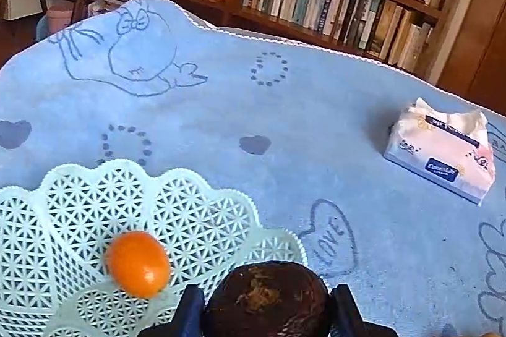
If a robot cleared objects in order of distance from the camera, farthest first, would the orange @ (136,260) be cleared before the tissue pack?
No
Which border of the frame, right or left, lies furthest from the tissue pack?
Left
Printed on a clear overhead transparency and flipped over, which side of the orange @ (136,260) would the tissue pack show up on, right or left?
Left
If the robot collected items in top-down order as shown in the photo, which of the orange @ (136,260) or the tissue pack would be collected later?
The orange
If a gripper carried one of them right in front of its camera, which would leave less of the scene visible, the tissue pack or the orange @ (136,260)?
The tissue pack
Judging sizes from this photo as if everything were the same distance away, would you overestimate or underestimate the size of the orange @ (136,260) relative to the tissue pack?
Overestimate
